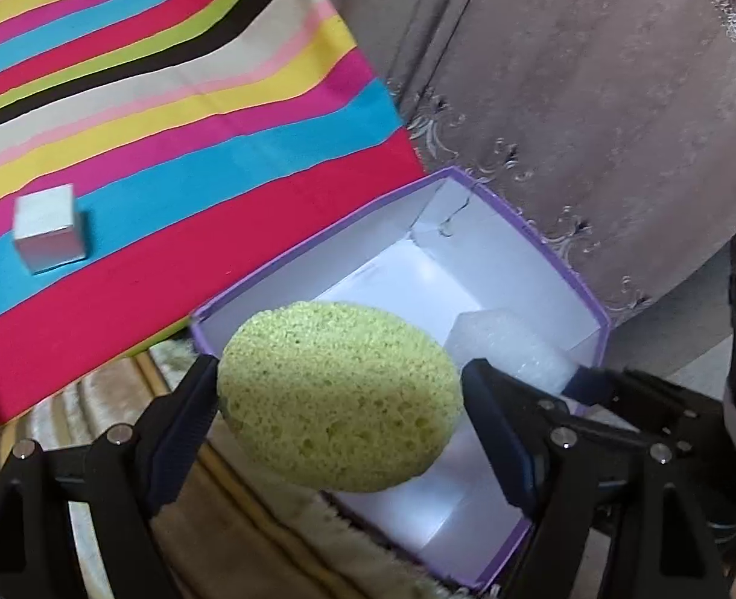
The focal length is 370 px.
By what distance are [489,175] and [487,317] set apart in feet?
3.008

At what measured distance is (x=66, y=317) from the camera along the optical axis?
6.58 inches

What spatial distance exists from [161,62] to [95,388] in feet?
1.261

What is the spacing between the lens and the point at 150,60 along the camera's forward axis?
0.318 meters

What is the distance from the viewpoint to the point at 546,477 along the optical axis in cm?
6.9

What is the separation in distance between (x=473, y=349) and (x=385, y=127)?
0.280 m

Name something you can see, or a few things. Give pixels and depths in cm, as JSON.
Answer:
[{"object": "foam block", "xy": [508, 349], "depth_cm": 17.0}, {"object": "purple box", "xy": [566, 276], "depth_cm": 35.3}, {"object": "round yellow-green sponge", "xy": [339, 394], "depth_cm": 10.4}, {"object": "small white cube box", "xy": [46, 228], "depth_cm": 15.4}, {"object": "bright multi-stripe cloth", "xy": [128, 83], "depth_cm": 28.6}]

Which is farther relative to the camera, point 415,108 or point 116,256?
point 415,108

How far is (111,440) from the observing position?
67mm

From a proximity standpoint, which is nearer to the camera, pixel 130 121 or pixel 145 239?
pixel 145 239

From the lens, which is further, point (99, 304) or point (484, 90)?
point (484, 90)

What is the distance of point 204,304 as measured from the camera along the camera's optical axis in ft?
0.651

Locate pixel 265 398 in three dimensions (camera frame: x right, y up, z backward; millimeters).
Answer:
(-29, -29, -102)

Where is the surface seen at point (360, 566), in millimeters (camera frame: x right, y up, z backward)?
(-1, -107, -120)

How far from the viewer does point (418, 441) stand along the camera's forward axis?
10.2 cm

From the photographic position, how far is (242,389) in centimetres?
10.3

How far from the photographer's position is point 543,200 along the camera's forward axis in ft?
2.946
